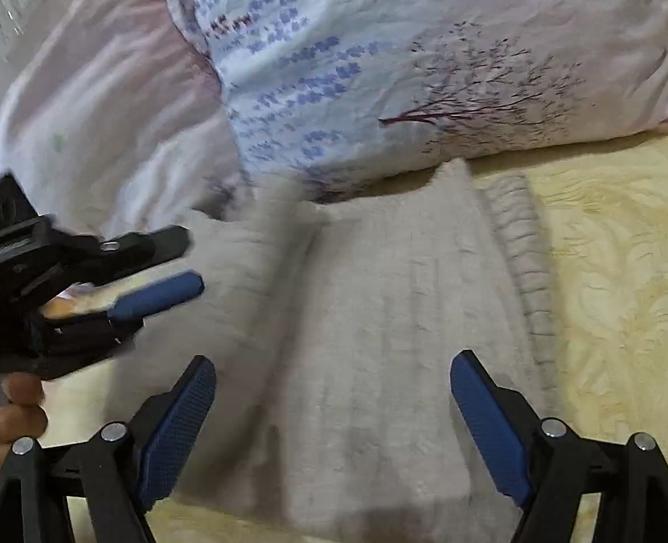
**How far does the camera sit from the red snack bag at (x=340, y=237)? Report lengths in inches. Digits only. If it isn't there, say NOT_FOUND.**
NOT_FOUND

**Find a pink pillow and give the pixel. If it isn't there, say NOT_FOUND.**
(x=104, y=92)

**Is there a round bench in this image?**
nope

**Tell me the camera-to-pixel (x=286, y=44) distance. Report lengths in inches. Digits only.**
8.2

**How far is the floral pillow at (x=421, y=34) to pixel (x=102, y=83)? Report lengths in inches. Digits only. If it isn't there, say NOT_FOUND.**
12.0

